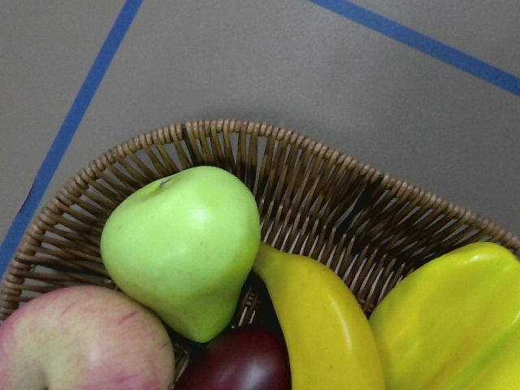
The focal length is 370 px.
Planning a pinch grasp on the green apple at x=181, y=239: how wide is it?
68 mm.
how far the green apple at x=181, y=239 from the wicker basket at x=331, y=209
92 mm.
